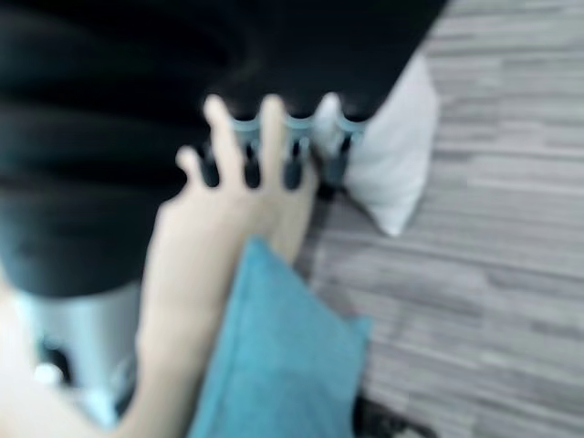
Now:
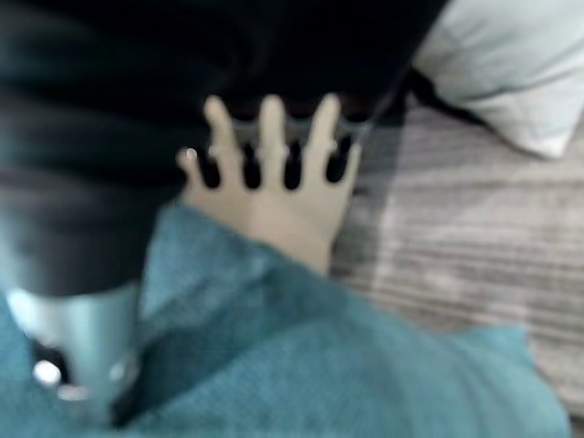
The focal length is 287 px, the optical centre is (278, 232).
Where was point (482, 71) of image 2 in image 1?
[366, 197]
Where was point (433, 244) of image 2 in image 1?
[339, 271]
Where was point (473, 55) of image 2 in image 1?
[362, 192]
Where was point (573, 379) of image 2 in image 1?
[388, 335]
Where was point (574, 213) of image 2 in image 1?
[397, 263]
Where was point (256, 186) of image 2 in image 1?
on the gripper
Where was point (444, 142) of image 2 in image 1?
[349, 216]
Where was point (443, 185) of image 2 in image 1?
[347, 240]
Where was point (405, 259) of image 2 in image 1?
[325, 278]
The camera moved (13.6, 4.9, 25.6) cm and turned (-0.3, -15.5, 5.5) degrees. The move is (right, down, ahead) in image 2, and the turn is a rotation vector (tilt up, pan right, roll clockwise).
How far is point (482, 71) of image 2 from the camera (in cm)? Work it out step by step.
Match in image 1: (366, 197)
Lens distortion: small
Without the rotation = (366, 197) rotated by (0.3, 15.5, -5.5) degrees = (457, 177)
Shift in y = 177 - 71 = 106 px
Pixels from centre = 177 - 232 = -55 px
Depth = (focal length × move down - pixels from centre × move ahead) / shift = (287 × 4.9 - (-55) × 25.6) / 106 = (1406.3 - (-1408)) / 106 = 2814.3 / 106 = 26.6 cm
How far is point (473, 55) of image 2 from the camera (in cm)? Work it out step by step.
Match in image 1: (362, 192)
Lens distortion: small
Without the rotation = (362, 192) rotated by (0.3, 15.5, -5.5) degrees = (451, 172)
Shift in y = 172 - 55 = 117 px
Pixels from centre = 172 - 232 = -60 px
Depth = (focal length × move down - pixels from centre × move ahead) / shift = (287 × 4.9 - (-60) × 25.6) / 117 = (1406.3 - (-1536)) / 117 = 2942.3 / 117 = 25.1 cm
